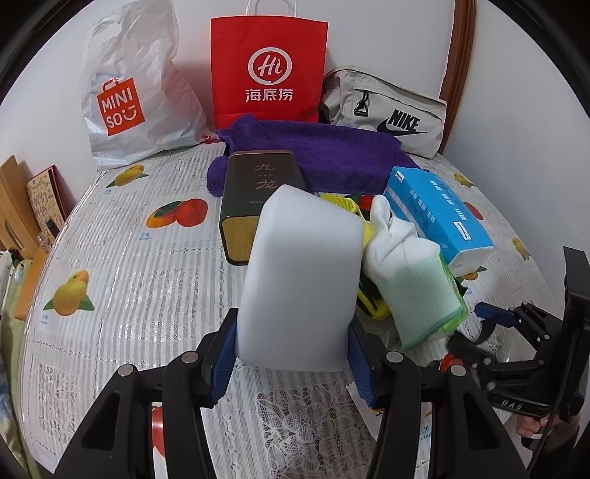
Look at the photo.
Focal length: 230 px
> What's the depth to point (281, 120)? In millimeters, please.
About 403 mm.
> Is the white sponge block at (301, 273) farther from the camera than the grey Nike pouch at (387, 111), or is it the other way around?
The grey Nike pouch.
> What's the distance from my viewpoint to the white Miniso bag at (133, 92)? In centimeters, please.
About 22.2 cm.
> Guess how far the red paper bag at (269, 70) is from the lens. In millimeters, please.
About 329 mm.
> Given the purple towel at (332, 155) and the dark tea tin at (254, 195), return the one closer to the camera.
The dark tea tin.
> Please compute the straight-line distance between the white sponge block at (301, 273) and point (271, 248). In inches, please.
About 0.6 in.
